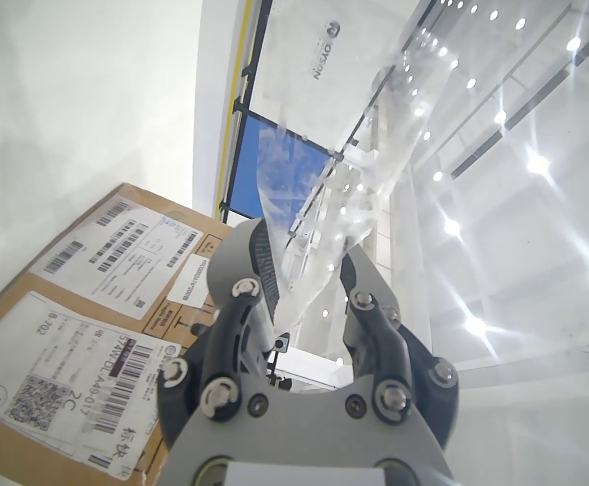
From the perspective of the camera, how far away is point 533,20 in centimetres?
291.7

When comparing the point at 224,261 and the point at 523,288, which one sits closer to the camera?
the point at 224,261

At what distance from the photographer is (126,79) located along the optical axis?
0.20m

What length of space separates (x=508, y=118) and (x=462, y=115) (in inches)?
40.37

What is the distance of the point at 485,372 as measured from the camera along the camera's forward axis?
323.2 centimetres

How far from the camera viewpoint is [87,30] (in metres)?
0.14

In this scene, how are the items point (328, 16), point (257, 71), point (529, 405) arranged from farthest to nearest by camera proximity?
1. point (529, 405)
2. point (257, 71)
3. point (328, 16)

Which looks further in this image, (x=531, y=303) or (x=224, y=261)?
(x=531, y=303)

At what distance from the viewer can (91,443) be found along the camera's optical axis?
135mm

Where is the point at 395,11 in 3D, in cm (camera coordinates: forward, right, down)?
(155.6, 73.5, -170.9)

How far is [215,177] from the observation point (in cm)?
280.4

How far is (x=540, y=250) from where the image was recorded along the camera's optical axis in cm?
284.2

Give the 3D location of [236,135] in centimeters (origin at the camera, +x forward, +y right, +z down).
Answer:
(265.0, -66.5, -121.9)

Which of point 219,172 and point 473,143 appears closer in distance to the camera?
point 219,172

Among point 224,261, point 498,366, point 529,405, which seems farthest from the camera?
point 498,366

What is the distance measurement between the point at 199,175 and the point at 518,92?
5.08 m

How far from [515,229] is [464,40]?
4.14 m

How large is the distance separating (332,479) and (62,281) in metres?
0.23

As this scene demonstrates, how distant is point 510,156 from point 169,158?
4985 millimetres

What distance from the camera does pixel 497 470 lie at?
94.27 inches

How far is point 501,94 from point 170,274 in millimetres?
5700

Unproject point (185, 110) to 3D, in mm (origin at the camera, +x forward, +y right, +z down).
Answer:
(308, -145, -176)

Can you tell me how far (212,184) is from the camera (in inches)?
111.16
